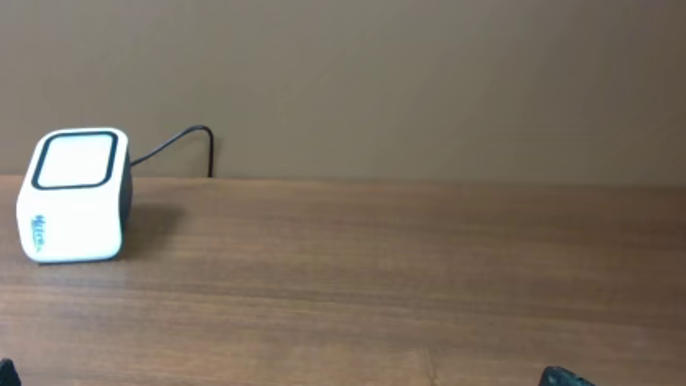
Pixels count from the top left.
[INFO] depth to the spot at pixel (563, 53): 58.5 centimetres
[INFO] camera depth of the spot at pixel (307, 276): 45.3 centimetres
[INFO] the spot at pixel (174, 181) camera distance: 61.7 centimetres
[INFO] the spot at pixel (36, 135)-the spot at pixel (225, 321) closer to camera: the spot at pixel (225, 321)
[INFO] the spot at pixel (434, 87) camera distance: 59.8 centimetres
